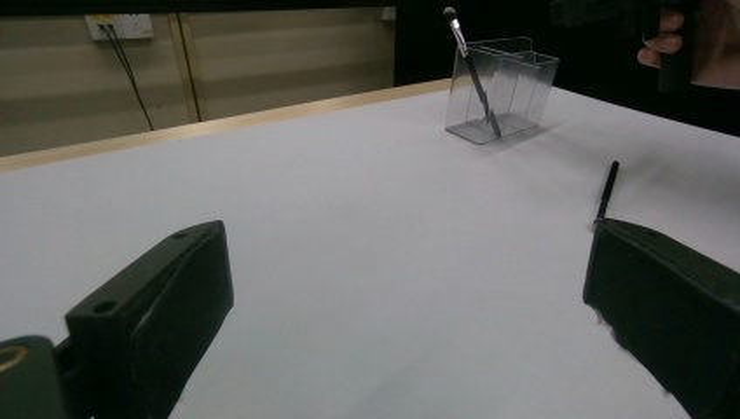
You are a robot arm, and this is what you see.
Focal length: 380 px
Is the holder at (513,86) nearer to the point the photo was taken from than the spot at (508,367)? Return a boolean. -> False
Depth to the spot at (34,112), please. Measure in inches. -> 44.5
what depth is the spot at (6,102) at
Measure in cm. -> 108.5
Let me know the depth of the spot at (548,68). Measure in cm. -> 44.8
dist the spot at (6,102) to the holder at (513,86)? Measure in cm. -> 139.0
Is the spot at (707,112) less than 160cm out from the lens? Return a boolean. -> True
